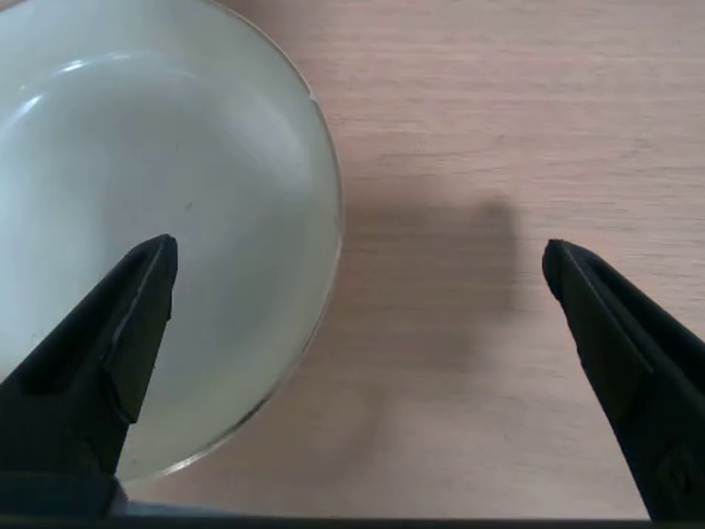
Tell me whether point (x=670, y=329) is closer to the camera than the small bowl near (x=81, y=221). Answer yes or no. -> yes
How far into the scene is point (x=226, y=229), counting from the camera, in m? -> 0.165m
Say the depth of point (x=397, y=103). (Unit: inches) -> 6.9in
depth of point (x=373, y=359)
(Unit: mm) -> 155mm
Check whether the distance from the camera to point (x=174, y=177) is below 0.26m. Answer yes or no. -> yes
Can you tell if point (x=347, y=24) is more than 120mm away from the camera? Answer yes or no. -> yes
